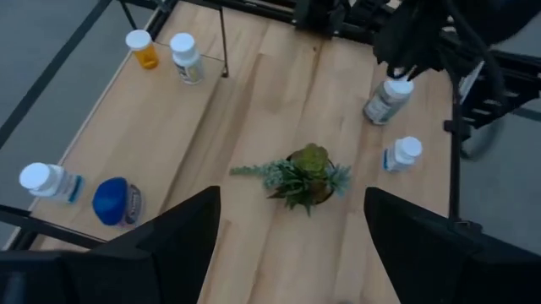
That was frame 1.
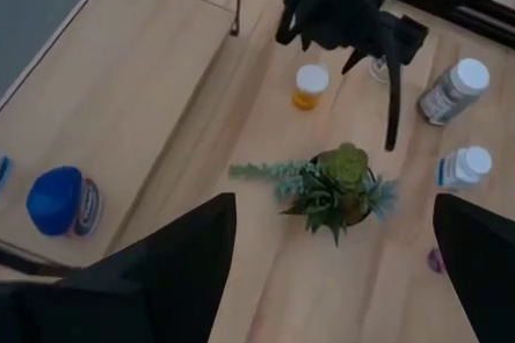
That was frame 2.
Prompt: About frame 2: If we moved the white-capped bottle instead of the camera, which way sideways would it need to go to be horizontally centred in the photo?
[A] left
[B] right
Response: [A]

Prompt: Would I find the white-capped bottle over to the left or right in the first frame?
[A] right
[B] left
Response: [B]

